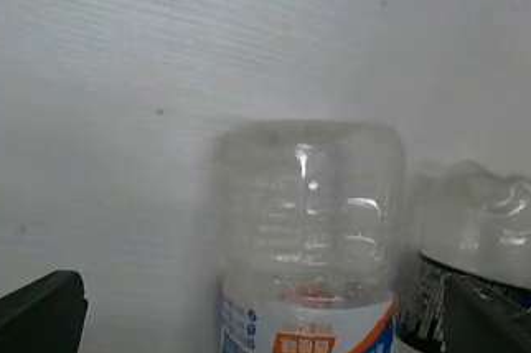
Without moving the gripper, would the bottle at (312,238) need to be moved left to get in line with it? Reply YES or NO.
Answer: YES
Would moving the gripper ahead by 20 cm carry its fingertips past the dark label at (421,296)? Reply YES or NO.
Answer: YES
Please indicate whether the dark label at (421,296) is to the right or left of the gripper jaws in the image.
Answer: Right
